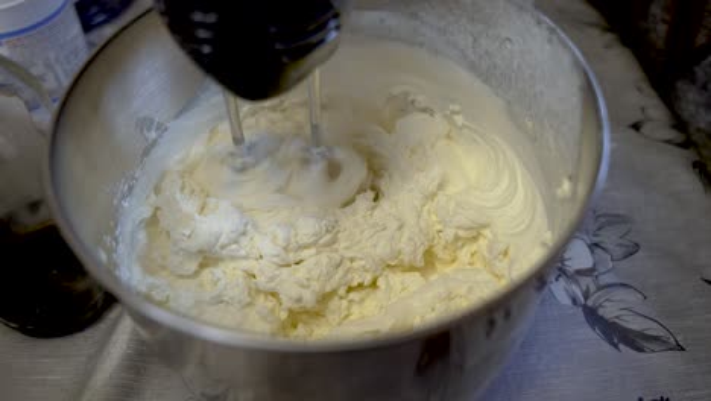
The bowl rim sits 41.1 centimeters from the camera.
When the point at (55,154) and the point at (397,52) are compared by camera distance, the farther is the point at (397,52).
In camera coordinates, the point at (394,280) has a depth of 54.7 centimeters.
